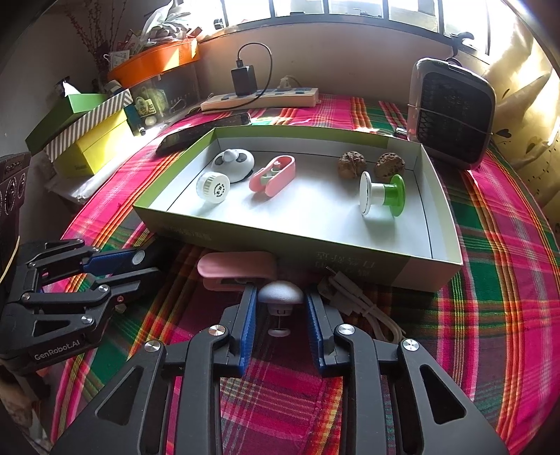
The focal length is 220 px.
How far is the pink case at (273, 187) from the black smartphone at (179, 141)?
Around 21.3 centimeters

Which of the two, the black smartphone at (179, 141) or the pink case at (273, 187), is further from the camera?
The black smartphone

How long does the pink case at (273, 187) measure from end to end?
Around 4.7 centimeters

